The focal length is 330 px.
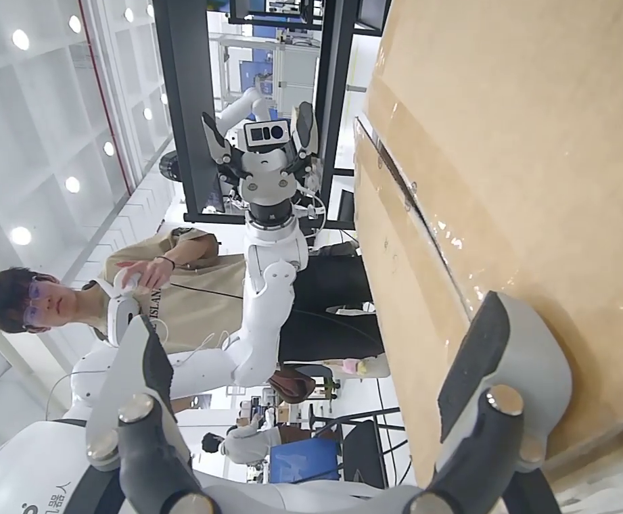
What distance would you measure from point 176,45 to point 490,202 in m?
0.72

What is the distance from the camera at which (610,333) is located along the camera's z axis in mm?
76

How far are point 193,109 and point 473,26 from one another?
0.74 metres

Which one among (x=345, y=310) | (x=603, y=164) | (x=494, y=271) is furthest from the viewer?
(x=345, y=310)

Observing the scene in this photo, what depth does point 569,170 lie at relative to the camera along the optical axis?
91 mm

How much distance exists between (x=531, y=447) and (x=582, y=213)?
6.4 centimetres

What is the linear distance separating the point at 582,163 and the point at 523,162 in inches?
0.82

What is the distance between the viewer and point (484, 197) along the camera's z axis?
125 mm

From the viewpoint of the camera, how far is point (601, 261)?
0.262 ft

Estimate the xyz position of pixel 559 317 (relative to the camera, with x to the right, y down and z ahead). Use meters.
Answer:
(0.072, 0.018, 0.089)

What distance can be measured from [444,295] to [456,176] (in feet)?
0.18

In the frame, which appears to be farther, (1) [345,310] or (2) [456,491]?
(1) [345,310]

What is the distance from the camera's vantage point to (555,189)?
0.311 feet

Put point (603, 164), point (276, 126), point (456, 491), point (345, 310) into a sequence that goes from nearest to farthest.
point (456, 491) < point (603, 164) < point (276, 126) < point (345, 310)

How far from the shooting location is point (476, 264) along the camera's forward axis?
4.98 inches

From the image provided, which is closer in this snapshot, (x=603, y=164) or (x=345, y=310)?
(x=603, y=164)

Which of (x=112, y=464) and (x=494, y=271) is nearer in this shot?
(x=112, y=464)

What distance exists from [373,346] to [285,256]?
0.60m

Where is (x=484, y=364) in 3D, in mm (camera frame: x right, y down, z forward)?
(43, 27, 77)

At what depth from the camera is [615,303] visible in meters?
0.07

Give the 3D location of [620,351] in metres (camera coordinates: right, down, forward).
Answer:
(0.077, 0.023, 0.073)

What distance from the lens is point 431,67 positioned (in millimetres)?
170

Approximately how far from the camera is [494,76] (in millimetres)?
124
